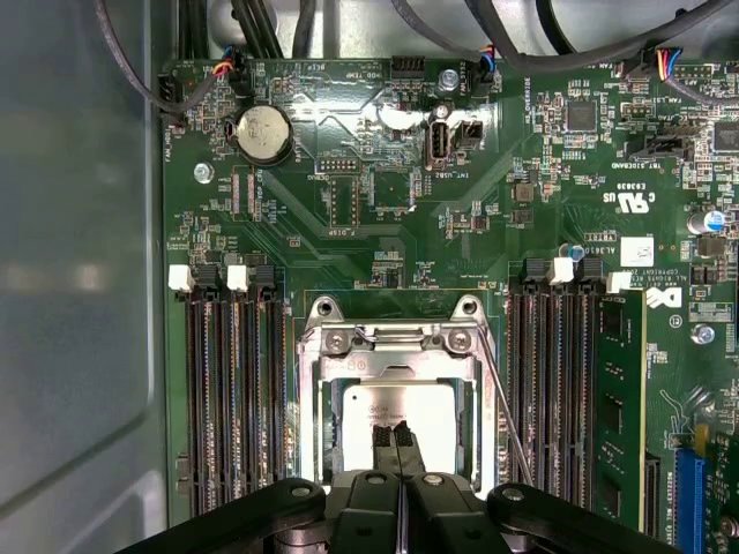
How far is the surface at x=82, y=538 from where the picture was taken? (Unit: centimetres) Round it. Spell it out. Thirteen centimetres.
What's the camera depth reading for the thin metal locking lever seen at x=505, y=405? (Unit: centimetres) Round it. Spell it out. Eighteen centimetres.
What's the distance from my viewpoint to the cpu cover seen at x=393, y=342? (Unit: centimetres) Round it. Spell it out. Seventeen centimetres.
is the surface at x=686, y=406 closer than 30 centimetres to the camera Yep.
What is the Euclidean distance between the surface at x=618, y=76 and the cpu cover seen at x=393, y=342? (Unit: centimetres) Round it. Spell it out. Fourteen centimetres.
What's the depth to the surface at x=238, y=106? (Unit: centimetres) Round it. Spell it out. Eighteen centimetres.
